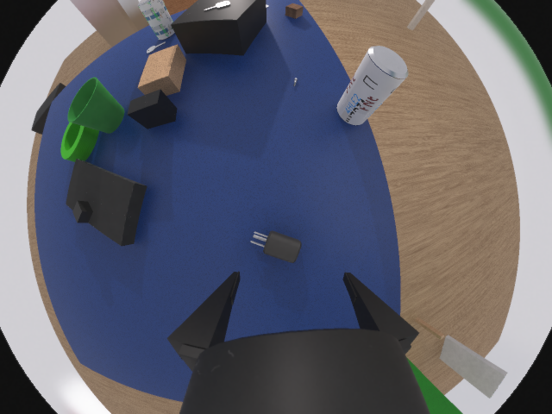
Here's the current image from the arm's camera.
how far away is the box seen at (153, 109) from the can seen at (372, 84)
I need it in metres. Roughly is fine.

approximately 0.30 metres

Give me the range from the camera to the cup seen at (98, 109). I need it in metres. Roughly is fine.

approximately 0.19 metres

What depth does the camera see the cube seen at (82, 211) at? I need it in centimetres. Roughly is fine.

approximately 19 centimetres

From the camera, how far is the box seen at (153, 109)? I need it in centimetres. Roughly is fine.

approximately 21 centimetres

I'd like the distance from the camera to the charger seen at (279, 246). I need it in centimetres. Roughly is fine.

approximately 22 centimetres

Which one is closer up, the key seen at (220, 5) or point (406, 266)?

the key seen at (220, 5)

